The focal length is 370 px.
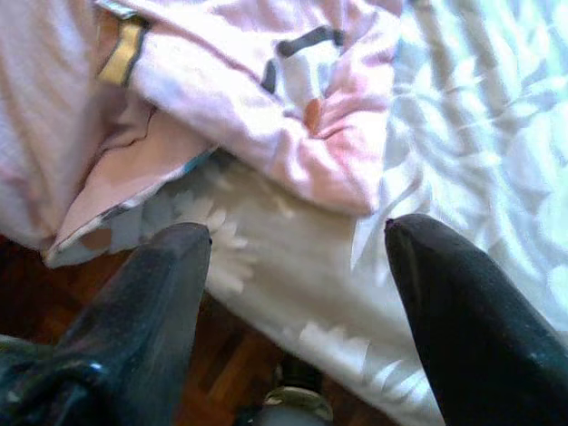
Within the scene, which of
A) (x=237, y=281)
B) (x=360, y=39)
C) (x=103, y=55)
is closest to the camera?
(x=103, y=55)

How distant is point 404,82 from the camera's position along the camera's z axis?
0.754 ft

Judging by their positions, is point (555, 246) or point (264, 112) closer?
point (264, 112)

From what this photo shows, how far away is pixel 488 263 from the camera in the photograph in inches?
2.73

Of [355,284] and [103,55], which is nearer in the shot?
[103,55]

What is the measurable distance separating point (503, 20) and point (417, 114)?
0.325 ft

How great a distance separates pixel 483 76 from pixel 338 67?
10.6cm

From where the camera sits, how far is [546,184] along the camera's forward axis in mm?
235

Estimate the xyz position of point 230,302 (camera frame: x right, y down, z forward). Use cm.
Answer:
(-4.0, 6.6, 26.7)

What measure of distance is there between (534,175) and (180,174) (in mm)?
226

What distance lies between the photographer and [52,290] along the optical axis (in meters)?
0.836

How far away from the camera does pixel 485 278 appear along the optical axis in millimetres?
65

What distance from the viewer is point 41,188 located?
236mm

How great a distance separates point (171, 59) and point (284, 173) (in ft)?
0.279

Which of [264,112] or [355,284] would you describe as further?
[355,284]

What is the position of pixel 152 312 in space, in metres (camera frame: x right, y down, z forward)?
(-0.022, 0.016, 0.060)

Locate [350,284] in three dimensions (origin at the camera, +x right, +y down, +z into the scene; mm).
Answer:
(44, 47, 240)

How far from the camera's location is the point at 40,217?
9.71 inches

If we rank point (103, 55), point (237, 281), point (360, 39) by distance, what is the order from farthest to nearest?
point (237, 281)
point (360, 39)
point (103, 55)

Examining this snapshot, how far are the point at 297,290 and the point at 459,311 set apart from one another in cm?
19.4

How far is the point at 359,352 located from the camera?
9.95 inches

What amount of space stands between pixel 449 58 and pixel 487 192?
95 millimetres

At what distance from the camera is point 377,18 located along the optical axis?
0.223 meters
